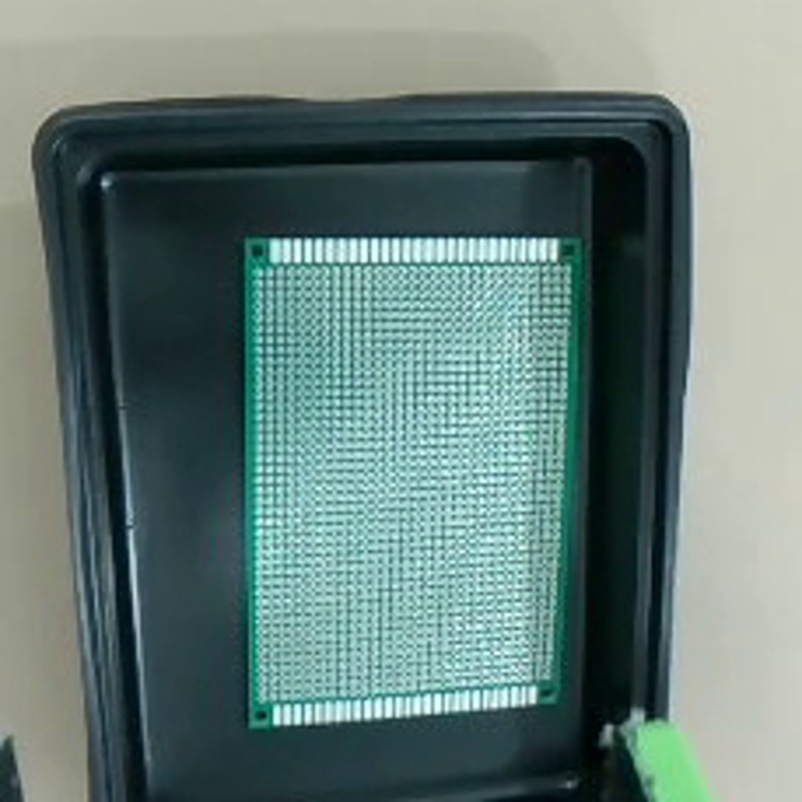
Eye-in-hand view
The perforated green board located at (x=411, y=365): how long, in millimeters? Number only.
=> 118
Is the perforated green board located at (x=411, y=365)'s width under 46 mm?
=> Nope.
